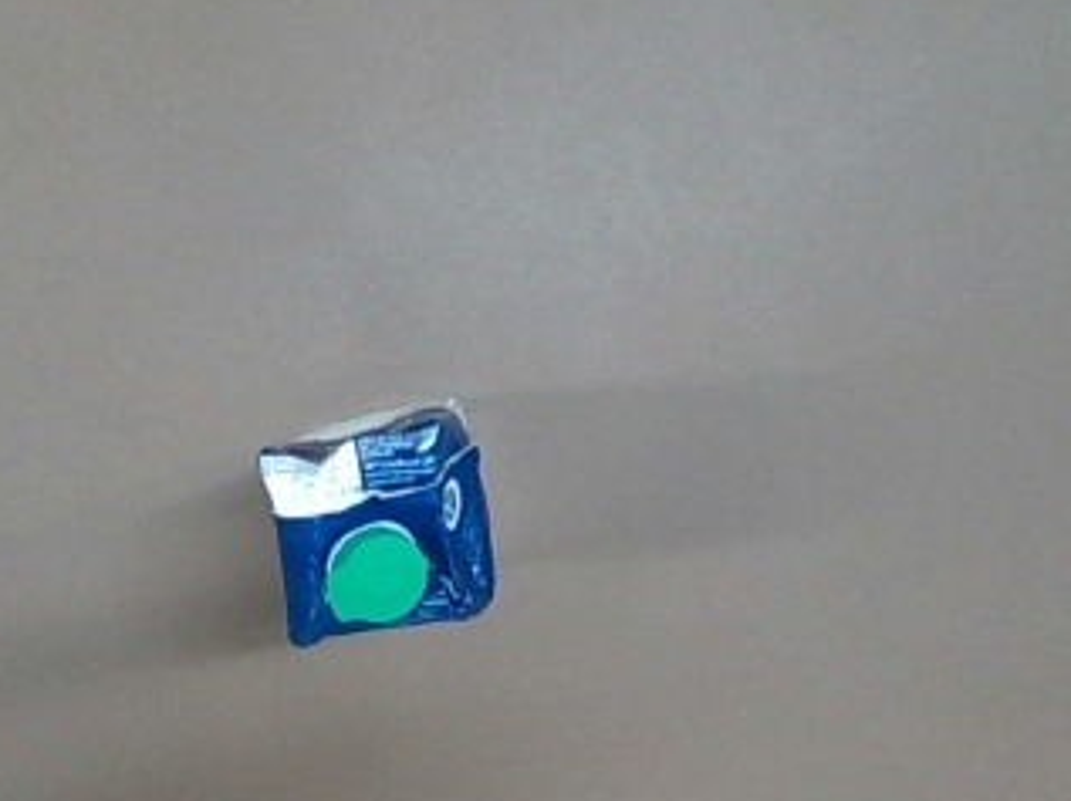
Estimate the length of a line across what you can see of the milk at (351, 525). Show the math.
Real size ≈ 7.5 cm
Endpoints: (277, 537), (484, 505)
Apparent size = sqrt((484 - 277)^2 + (537 - 505)^2) = 209 px
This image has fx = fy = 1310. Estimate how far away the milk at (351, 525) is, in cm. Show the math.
Distance from the camera = focal length * real size / apparent size = 1310 * 7.5 / 209 = 47.0 cm
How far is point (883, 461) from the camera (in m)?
0.635
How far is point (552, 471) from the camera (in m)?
0.630
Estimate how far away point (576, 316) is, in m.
0.622
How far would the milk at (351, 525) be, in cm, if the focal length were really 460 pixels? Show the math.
Distance from the camera = focal length * real size / apparent size = 460 * 7.5 / 209 = 16.5 cm
